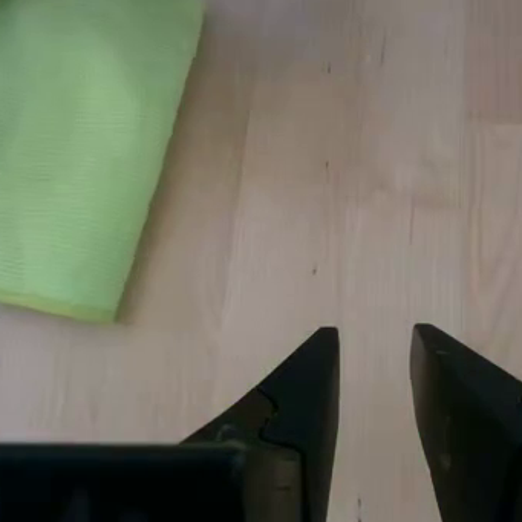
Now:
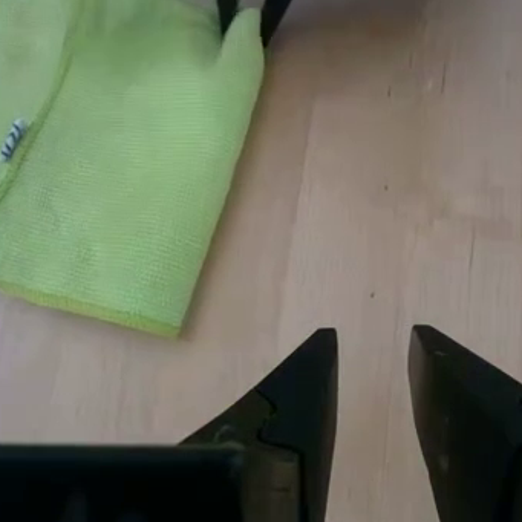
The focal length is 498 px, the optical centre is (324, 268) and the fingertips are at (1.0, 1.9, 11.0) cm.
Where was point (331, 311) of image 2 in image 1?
[274, 290]
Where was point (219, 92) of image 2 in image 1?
[145, 73]
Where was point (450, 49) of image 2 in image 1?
[389, 24]
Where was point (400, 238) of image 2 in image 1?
[341, 213]
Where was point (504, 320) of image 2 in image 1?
[443, 291]
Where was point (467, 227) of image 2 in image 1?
[407, 200]
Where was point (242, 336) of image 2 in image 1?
[183, 319]
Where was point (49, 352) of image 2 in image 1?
out of view
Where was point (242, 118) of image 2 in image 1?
[172, 96]
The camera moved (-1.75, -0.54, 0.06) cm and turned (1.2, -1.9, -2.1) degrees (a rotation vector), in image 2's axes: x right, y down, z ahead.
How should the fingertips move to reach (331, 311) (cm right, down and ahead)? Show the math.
Match in image 1: (274, 290)
Lens distortion: small
Without the rotation = (274, 290) rotated by (-1.2, 1.9, 2.1) degrees = (290, 299)
Parallax in x = 290 − 331 = -41 px
Pixels from centre = 290 − 324 = -34 px
Depth = (focal length × move right − pixels from centre × move ahead) / parallax = (498 × (-1.75) − (-34) × 0.06) / (-41) = (-871.5 − (-2.04)) / (-41) = -869.46 / (-41) = 21.2 cm
Right of the camera = (x − centre x) × depth / focal length = (331 − 324) × 21.2 / 498 = 0.3 cm
Down from the camera = (y − centre y) × depth / focal length = (311 − 268) × 21.2 / 498 = 1.8 cm
From the fingertips = (right, down, depth) − fingertips = (0.3, 1.8, 21.2) − (1.0, 1.9, 11.0) = (-0.7, -0.1, 10.2) cm
Would closing now pinch that exact spot? no
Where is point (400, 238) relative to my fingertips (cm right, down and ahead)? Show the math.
Match in image 1: (341, 213)
Lens distortion: small
Without the rotation = (341, 213) rotated by (-1.2, 1.9, 2.1) degrees = (359, 224)
Parallax in x = 359 − 400 = -41 px
Pixels from centre = 359 − 324 = 35 px
Depth = (focal length × move right − pixels from centre × move ahead) / parallax = (498 × (-1.75) − 35 × 0.06) / (-41) = (-871.5 − 2.1) / (-41) = -873.6 / (-41) = 21.3 cm
Right of the camera = (x − centre x) × depth / focal length = (400 − 324) × 21.3 / 498 = 3.3 cm
Down from the camera = (y − centre y) × depth / focal length = (238 − 268) × 21.3 / 498 = -1.3 cm
From the fingertips = (right, down, depth) − fingertips = (3.3, -1.3, 21.3) − (1.0, 1.9, 11.0) = (2.3, -3.2, 10.3) cm
Would closing now pinch that exact spot? no
